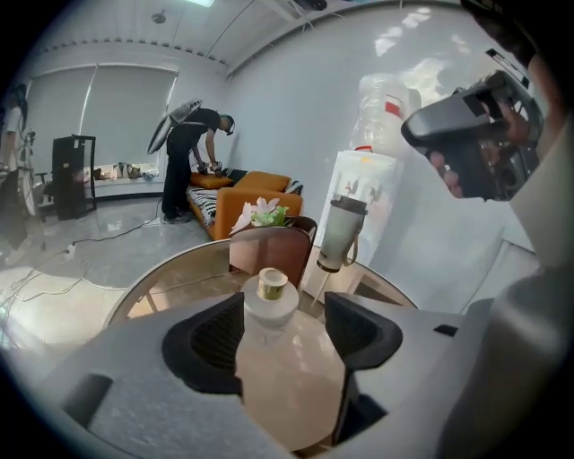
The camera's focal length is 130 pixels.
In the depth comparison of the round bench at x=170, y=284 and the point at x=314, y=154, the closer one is the round bench at x=170, y=284.
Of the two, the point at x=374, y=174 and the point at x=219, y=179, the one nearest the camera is the point at x=374, y=174.
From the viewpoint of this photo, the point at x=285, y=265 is 0.240 meters away.
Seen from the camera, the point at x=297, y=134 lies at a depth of 1.080 meters.
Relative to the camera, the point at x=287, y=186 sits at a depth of 1.112 meters.
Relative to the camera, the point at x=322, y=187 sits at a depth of 1.004 meters.
